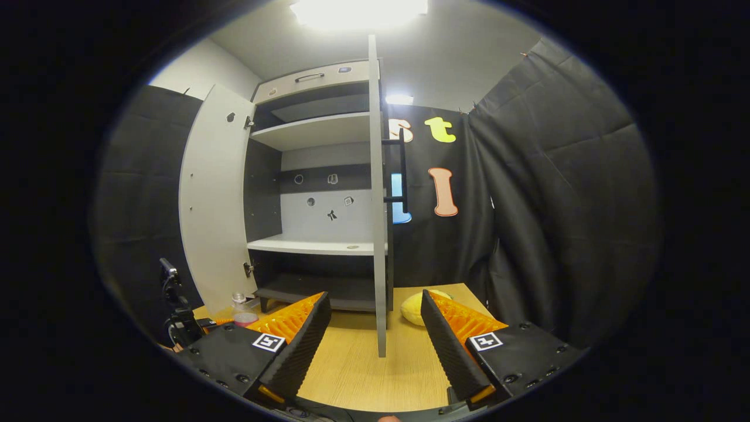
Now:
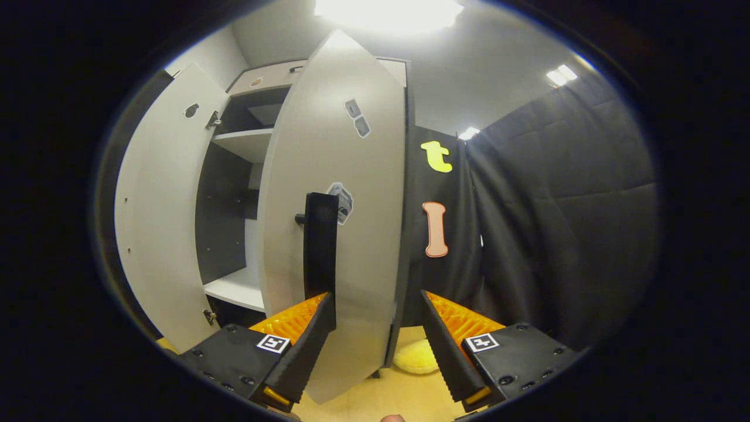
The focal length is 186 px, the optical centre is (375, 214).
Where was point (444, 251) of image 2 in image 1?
[454, 211]
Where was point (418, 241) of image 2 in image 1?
[426, 202]
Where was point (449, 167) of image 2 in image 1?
[452, 138]
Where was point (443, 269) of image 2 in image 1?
[456, 229]
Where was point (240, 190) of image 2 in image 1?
[275, 172]
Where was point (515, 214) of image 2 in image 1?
[515, 171]
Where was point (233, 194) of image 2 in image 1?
[270, 175]
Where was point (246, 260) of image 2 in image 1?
[282, 226]
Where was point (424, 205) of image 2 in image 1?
[430, 171]
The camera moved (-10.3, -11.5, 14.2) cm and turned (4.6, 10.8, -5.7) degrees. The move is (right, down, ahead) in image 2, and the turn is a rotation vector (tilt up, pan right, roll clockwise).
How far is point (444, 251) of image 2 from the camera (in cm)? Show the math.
Same point in image 1: (454, 211)
Lens distortion: small
Without the rotation = (454, 211) rotated by (-4.6, -10.8, 5.7) degrees = (415, 231)
Disparity in x = 415 - 444 = -29 px
Pixels from centre = 415 - 375 = 40 px
Depth = (focal length * move right - pixels from centre * move ahead) / disparity = (186 * (-10.3) - 40 * 14.2) / (-29) = (-1915.8 - 568) / (-29) = -2483.8 / (-29) = 85.6 cm
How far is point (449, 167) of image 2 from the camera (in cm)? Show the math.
Same point in image 1: (452, 138)
Lens distortion: too large to triangulate
Depth: about 107.8 cm
